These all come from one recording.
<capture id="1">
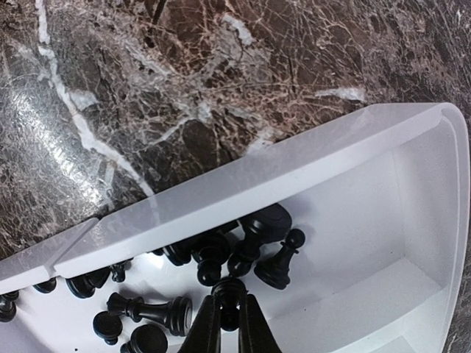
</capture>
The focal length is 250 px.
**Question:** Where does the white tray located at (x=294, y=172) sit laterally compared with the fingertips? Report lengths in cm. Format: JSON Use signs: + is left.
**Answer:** {"left_cm": -1.4}

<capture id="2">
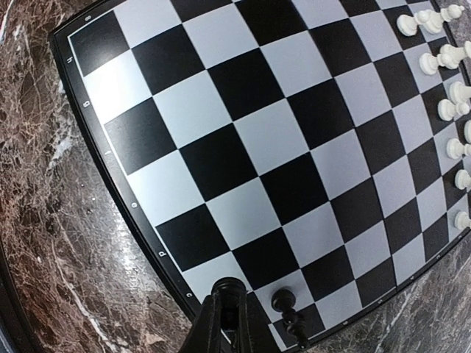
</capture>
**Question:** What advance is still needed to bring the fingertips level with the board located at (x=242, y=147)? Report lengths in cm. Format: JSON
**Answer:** {"result_cm": 6.2}

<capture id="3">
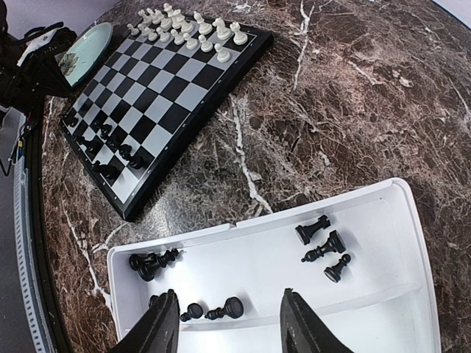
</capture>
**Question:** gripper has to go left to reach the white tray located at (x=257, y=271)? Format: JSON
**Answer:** {"result": false}

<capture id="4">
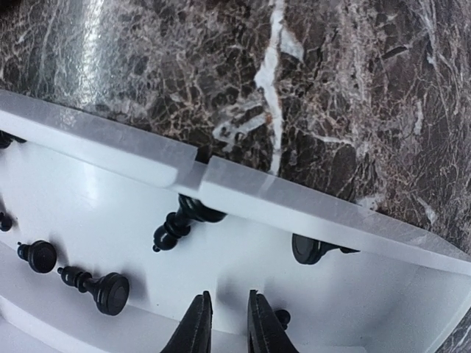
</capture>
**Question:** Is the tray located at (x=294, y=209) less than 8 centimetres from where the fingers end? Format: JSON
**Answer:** {"result": true}

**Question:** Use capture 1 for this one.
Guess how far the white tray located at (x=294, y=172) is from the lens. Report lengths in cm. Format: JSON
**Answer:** {"result_cm": 5.5}

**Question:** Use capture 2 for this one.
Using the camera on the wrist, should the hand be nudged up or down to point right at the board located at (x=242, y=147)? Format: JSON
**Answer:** {"result": "up"}

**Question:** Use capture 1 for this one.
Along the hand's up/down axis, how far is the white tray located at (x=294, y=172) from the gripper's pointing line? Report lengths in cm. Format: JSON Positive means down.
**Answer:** {"down_cm": -6.4}

